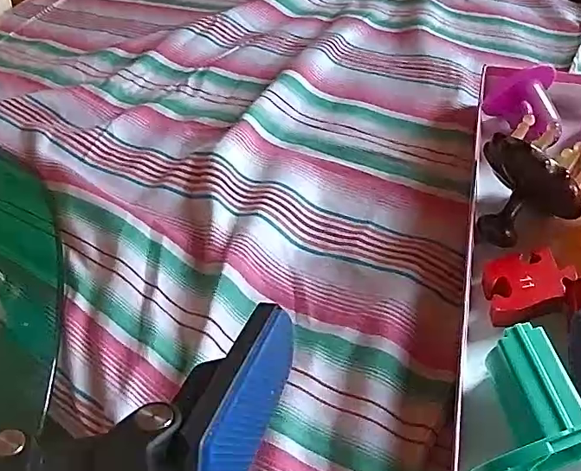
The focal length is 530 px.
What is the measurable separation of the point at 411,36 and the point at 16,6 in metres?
0.616

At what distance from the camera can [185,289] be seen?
0.298 meters

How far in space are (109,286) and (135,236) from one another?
0.122ft

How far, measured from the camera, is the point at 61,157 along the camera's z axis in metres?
0.398

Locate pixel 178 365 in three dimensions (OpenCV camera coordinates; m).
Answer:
(-0.059, 0.066, 0.263)

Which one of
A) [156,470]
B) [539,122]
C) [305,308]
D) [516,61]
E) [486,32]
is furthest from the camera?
[486,32]

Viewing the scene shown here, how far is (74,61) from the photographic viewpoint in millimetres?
509

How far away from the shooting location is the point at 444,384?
230 mm

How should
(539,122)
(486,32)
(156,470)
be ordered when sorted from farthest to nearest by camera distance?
(486,32)
(539,122)
(156,470)

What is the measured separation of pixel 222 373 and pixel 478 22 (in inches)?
17.89

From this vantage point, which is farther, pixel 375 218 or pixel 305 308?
pixel 375 218

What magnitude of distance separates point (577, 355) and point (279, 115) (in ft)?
1.027

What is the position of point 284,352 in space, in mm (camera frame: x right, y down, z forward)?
(-2, 27, 123)

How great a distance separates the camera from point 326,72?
0.424 metres

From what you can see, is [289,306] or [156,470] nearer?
[156,470]

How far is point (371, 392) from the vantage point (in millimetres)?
235

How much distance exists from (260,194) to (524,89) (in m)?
0.182

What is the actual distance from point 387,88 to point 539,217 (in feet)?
0.571

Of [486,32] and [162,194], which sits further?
[486,32]

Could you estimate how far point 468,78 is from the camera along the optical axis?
38.7 cm

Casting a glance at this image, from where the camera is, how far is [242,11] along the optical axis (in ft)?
1.648

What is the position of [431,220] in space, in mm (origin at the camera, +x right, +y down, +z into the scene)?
(82, -8, 302)

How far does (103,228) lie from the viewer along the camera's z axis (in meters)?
0.330
